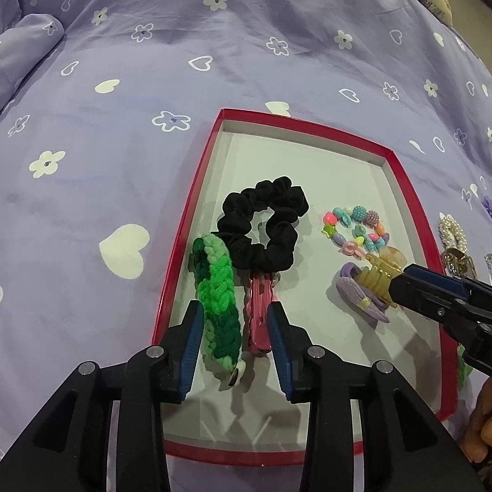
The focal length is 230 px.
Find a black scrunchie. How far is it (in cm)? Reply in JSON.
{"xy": [286, 198], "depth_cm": 16.6}
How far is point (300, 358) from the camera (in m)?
0.074
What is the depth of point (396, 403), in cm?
4.8
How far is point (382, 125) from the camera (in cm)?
27.5
